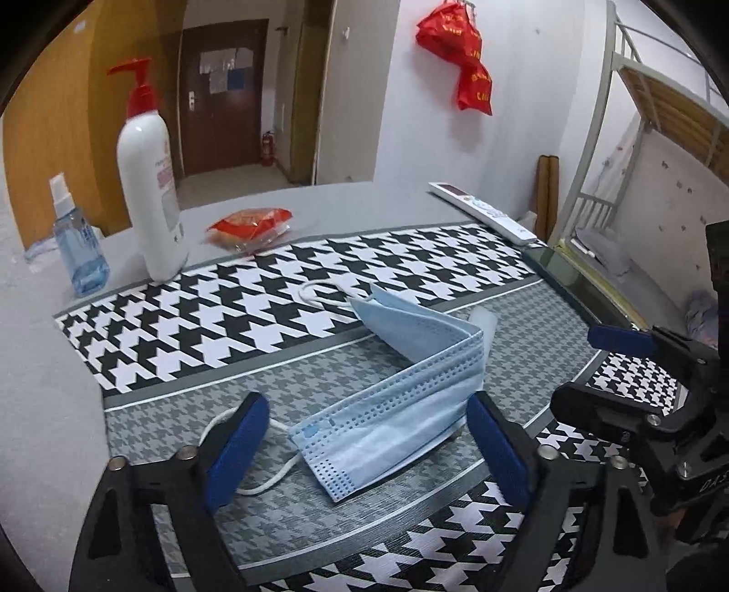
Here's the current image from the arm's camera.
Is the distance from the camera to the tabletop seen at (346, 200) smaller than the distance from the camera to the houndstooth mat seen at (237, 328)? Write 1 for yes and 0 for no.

0

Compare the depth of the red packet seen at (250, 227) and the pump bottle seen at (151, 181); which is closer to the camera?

pump bottle

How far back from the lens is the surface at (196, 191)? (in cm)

227.7

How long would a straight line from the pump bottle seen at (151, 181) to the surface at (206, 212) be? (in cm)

16.4

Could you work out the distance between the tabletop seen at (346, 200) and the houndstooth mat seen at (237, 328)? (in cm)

24.3

